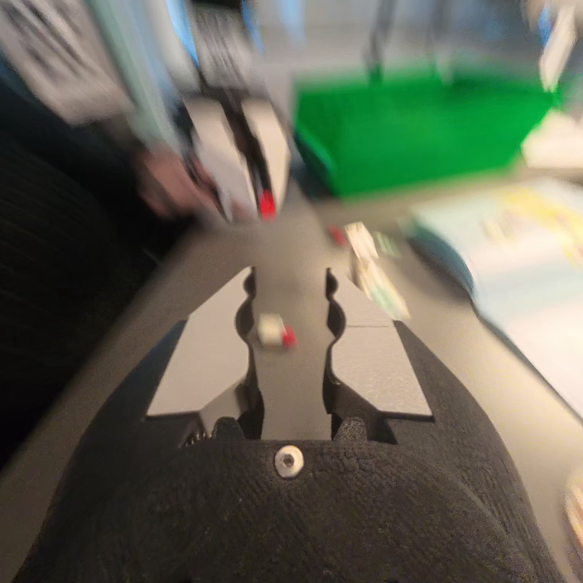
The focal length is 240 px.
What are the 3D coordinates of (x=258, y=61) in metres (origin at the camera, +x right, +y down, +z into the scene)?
(-0.312, -2.175, 2.313)

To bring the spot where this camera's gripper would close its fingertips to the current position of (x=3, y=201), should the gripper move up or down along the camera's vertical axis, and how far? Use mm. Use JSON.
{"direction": "up", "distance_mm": 54}

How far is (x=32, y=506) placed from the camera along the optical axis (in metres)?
0.131

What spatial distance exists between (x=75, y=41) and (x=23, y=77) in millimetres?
160

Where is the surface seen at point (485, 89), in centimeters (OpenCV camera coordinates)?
(29.0, -30.2, 36.5)

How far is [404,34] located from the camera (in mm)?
2000

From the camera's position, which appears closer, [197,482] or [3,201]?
[197,482]

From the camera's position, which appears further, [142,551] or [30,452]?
[30,452]

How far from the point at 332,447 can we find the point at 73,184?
0.336 m

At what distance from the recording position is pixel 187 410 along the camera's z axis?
0.209ft

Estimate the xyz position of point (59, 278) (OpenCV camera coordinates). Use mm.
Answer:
(-195, -11, 206)

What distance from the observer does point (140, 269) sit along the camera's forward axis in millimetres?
293

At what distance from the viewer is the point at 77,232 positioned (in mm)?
234

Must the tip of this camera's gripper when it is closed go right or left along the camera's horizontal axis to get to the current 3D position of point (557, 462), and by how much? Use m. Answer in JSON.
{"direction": "right", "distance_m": 0.147}

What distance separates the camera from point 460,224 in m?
0.225

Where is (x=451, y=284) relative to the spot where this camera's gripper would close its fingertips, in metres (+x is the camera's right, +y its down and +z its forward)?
(0.144, 0.007, 0.067)

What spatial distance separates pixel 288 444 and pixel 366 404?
0.024 meters

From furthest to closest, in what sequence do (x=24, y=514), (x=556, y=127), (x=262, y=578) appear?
1. (x=556, y=127)
2. (x=24, y=514)
3. (x=262, y=578)

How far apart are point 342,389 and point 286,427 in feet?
0.331

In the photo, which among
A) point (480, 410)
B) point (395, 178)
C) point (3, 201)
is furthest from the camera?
point (395, 178)

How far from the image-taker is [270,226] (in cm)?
28.7

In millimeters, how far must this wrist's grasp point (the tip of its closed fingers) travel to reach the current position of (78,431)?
168

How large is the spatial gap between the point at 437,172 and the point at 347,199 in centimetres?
12.8

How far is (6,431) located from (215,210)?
0.884 feet

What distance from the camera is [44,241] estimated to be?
0.201 m

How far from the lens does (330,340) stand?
0.188 m

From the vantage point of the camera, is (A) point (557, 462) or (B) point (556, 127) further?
(B) point (556, 127)
